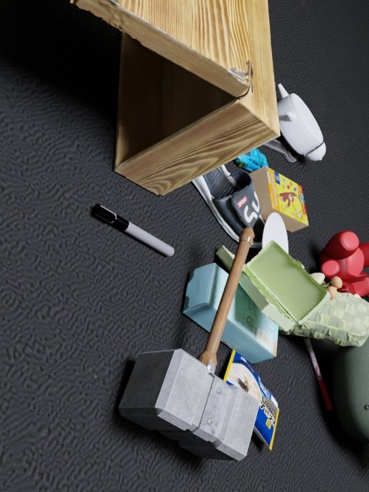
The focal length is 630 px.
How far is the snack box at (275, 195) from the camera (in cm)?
121.5
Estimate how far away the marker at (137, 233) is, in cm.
86.4
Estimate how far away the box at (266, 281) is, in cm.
96.6
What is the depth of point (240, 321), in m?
0.932
